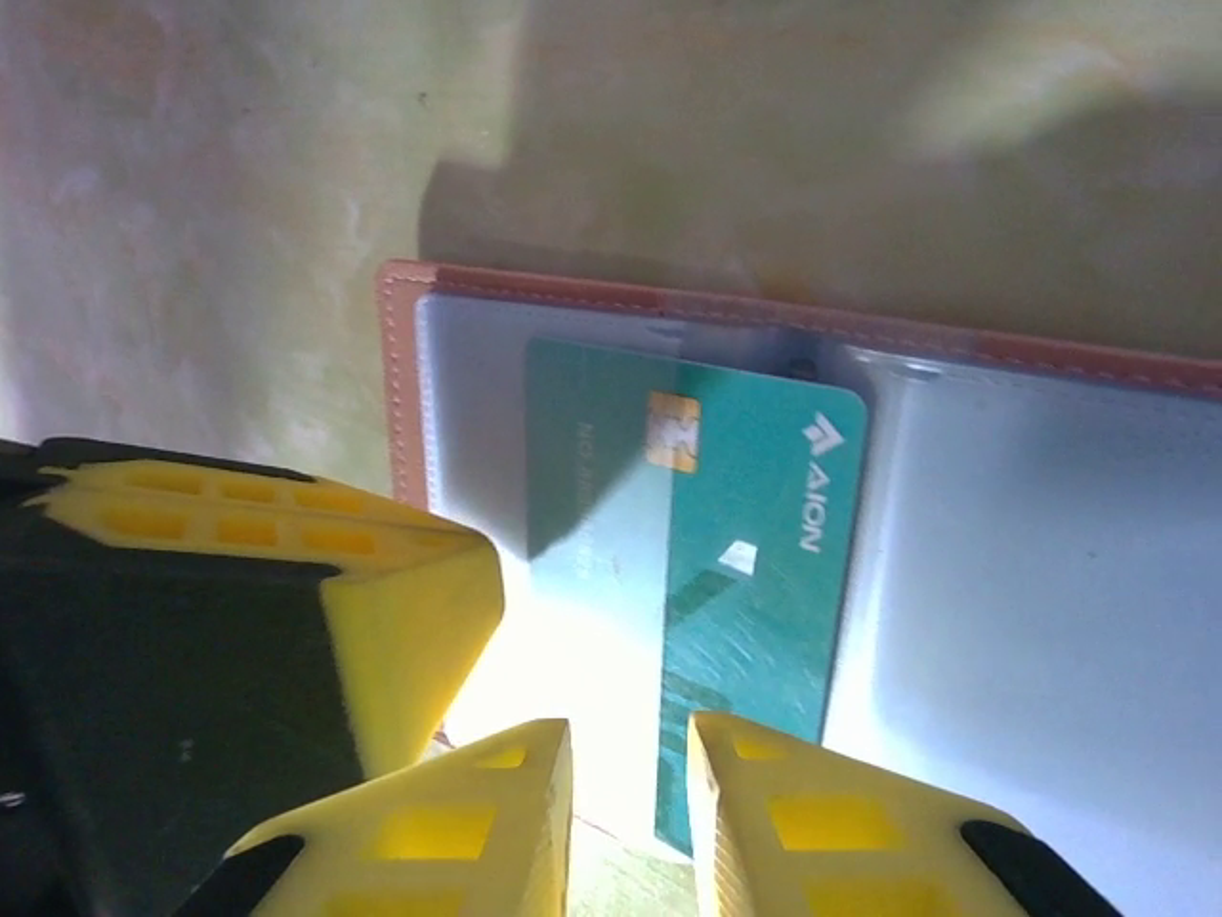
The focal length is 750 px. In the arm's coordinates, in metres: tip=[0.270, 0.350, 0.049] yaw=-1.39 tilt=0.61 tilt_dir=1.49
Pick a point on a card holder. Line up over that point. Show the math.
Card holder: at (1028, 644)
Going straight down, the gripper lands at: (732, 648)
Error right in the image ≈ 0.040 m
Error up in the image ≈ 0.012 m
Image right, in the arm's axes = (cos(yaw), sin(yaw)) = (cos(-1.39), sin(-1.39)) = (0.180, -0.984)
Image up, in the arm's axes = (-sin(yaw), cos(yaw)) = (0.984, 0.180)
Move = error right * image right + error up * image up = 0.040 * (0.180, -0.984) + 0.012 * (0.984, 0.180) = (0.019, -0.037) m
Target = tip + move = (0.270, 0.350) + (0.019, -0.037) = (0.289, 0.313) m
Length of the move = sqrt(0.019^2 + (-0.037)^2) = 0.042 m
Lined up already (within 0.02 m)? 0.042 >= 0.02, so no
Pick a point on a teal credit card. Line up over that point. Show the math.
Teal credit card: at (694, 488)
Going straight down, the gripper lands at: (732, 648)
Error right in the image ≈ -0.007 m
Error up in the image ≈ 0.026 m
Image right, in the arm's axes = (cos(yaw), sin(yaw)) = (cos(-1.39), sin(-1.39)) = (0.180, -0.984)
Image up, in the arm's axes = (-sin(yaw), cos(yaw)) = (0.984, 0.180)
Move = error right * image right + error up * image up = -0.007 * (0.180, -0.984) + 0.026 * (0.984, 0.180) = (0.024, 0.012) m
Target = tip + move = (0.270, 0.350) + (0.024, 0.012) = (0.294, 0.362) m
Length of the move = sqrt(0.024^2 + 0.012^2) = 0.027 m
Lined up already (within 0.02 m)? 0.027 >= 0.02, so no
